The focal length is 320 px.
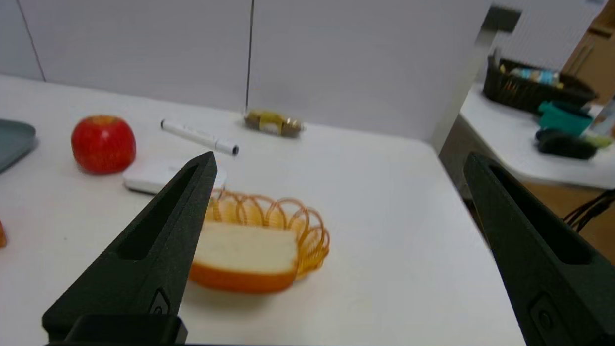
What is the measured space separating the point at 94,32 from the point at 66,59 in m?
0.090

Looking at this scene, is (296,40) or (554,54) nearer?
(296,40)

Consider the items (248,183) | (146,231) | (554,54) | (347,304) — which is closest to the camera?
(146,231)

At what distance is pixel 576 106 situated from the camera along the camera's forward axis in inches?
36.41

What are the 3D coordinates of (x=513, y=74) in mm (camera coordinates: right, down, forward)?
(620, -295, 961)

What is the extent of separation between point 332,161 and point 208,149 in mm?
216

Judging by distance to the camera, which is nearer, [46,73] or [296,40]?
[296,40]

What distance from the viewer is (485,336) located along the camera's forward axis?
0.347 meters

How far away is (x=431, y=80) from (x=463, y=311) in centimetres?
42.9

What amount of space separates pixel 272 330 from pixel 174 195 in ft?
0.875

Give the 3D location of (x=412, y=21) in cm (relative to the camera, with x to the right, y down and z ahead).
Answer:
(18.3, -26.4, 56.0)

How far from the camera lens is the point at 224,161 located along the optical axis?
20.74 inches

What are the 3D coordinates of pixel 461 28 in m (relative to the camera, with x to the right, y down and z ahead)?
(0.271, -0.255, 0.563)

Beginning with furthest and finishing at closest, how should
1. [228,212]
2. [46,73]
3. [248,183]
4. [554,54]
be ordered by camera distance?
[554,54] > [46,73] > [248,183] > [228,212]

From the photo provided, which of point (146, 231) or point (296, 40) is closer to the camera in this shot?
point (146, 231)

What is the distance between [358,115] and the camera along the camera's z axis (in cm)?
67.5

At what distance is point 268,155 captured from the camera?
562mm

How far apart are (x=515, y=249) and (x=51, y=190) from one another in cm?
50.8

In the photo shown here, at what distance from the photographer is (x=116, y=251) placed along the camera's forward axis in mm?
74

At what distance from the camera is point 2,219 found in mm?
370

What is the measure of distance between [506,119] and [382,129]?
0.462 meters

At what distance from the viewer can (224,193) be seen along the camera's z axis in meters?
0.392

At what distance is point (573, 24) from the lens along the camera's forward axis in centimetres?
125.9
